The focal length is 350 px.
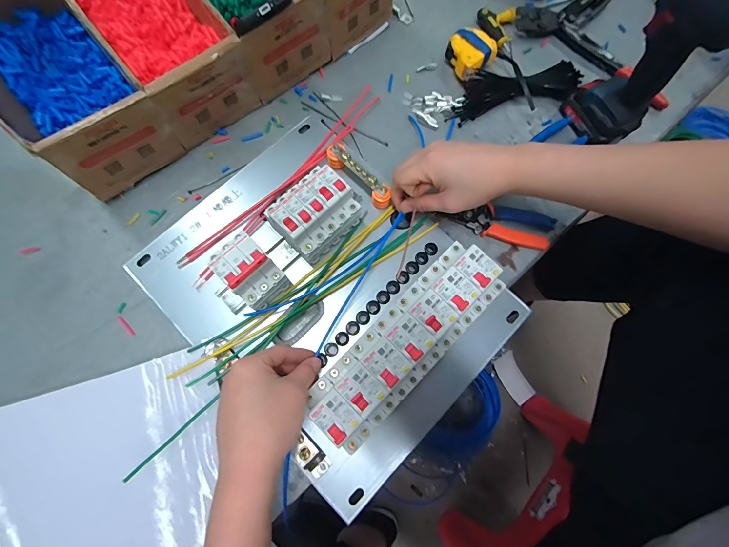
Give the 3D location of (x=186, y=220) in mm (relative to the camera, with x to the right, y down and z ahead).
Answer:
(-237, -70, 464)

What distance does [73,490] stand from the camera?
542mm

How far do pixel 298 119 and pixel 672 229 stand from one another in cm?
47.3

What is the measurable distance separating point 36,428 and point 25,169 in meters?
0.380

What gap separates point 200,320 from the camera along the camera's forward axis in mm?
428

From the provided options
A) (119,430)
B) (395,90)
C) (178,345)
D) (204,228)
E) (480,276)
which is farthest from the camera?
(119,430)

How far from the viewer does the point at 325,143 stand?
50.2cm

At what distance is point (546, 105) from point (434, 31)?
0.722 feet

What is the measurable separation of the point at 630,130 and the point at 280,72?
19.83 inches

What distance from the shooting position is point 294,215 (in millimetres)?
391

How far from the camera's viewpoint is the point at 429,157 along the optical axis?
38.3 centimetres

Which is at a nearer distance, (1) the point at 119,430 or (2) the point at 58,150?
(2) the point at 58,150

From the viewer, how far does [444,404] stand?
407mm

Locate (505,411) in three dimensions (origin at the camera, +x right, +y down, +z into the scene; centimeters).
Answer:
(34.0, 33.2, 84.4)

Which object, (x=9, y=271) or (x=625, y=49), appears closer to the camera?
(x=9, y=271)

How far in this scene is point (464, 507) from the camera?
77.6 cm

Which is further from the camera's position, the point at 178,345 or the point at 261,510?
the point at 178,345

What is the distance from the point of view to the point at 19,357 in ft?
1.380

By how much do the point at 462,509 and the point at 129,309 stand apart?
776 mm

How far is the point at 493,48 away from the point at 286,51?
31.2cm

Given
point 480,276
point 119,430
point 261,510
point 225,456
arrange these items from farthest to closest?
point 119,430 > point 480,276 > point 225,456 > point 261,510

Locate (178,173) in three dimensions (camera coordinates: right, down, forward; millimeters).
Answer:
(-263, -142, 497)

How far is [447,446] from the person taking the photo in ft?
2.659
